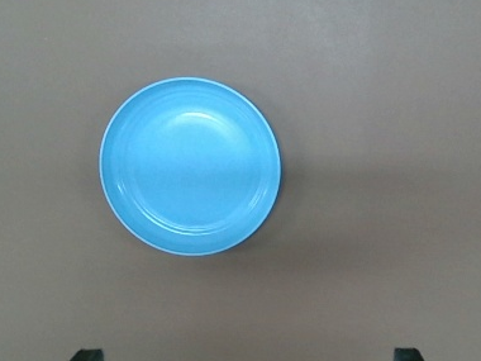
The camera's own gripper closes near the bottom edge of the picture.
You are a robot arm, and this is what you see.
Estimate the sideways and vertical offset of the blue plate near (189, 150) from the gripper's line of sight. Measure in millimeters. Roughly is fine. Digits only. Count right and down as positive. (-93, -55)
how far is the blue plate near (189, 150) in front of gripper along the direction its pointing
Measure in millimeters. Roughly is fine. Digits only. 388
